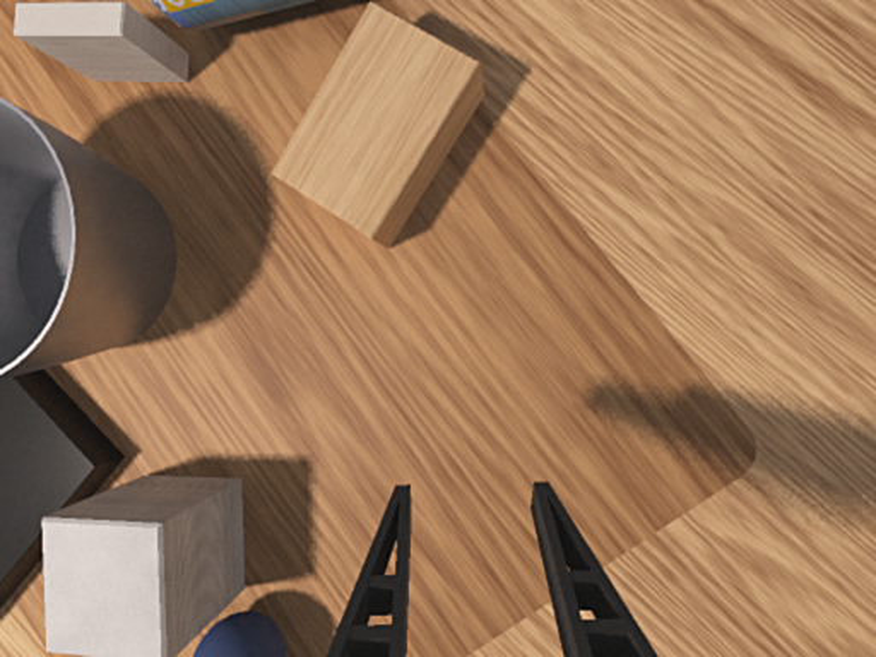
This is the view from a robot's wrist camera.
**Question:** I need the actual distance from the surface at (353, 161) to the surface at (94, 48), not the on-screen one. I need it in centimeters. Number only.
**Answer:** 13.1

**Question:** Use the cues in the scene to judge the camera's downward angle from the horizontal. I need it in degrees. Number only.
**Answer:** 80

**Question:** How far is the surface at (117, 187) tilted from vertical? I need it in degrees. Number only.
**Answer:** 10

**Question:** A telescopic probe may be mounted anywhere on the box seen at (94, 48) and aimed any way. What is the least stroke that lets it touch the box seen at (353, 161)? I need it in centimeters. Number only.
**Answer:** 8.0

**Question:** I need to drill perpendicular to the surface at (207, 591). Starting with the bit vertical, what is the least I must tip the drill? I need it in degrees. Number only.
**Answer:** 90

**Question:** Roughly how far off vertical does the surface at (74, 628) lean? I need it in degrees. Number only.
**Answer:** 90

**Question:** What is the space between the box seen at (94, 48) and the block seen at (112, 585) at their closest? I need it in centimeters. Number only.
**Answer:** 19.6

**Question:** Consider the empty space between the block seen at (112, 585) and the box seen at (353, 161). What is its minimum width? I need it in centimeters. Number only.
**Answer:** 13.3

